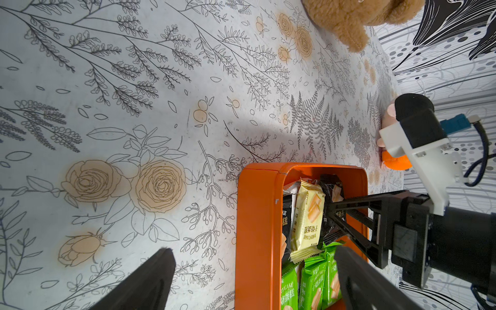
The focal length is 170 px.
If the gripper ignored the item closer to the image's bottom edge, which of the green cookie packet located at [331, 294] or the brown teddy located at [343, 16] would it pick? The brown teddy.
Where should a robot be, left or right of the green cookie packet located at [331, 294], to push it away from the side edge of the picture it's nearest? Right.
